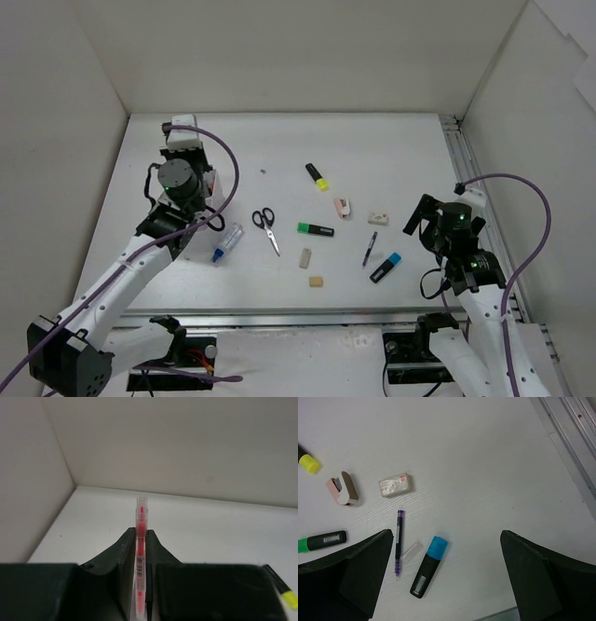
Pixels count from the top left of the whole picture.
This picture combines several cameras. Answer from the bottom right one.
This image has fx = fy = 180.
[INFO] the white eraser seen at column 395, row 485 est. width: 31 mm
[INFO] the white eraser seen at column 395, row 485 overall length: 55 mm
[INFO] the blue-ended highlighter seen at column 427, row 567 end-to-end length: 104 mm
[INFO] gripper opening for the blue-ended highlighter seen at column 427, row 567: 26 mm
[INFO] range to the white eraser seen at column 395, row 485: 320 mm
